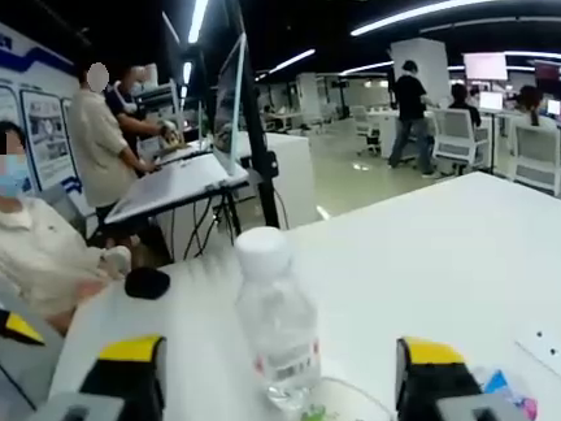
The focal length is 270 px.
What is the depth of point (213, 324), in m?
0.34
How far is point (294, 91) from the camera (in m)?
5.17
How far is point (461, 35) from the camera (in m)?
3.39
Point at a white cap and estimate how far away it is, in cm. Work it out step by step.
Pixel: (261, 248)
Edge pixels: (238, 261), (289, 244)
Size in pixels = √((289 - 238)² + (261 - 244)²) = 54 px
True size ≈ 3.2 cm
Distance from the camera = focal length × true size / size in pixels = 270 × 3.2 / 54 = 16.0 cm
